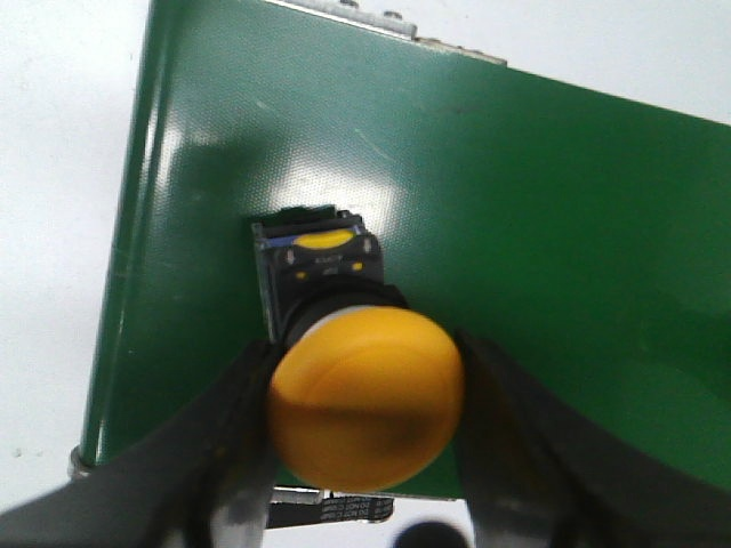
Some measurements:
<question>The yellow button at <363, 402> — how wide is it in reality?</question>
<answer>39 millimeters</answer>
